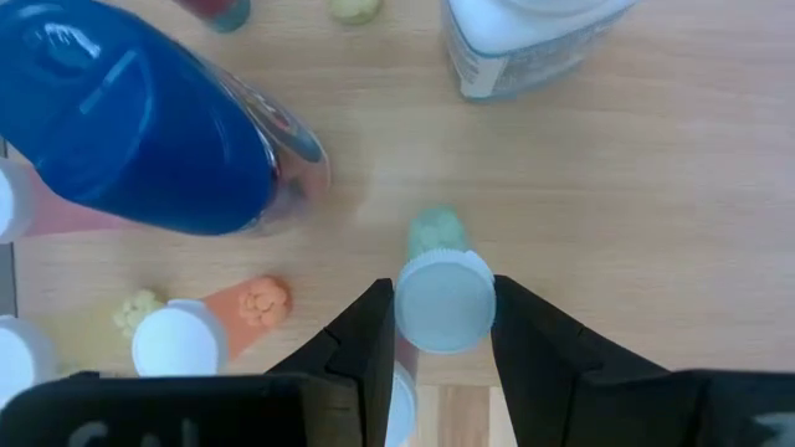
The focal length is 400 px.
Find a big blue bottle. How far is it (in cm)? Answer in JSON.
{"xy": [153, 140], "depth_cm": 7.9}
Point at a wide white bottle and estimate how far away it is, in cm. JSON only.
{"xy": [519, 41], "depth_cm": 10.2}
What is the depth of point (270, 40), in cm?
16.8
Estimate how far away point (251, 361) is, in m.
0.178
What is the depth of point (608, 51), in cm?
15.5
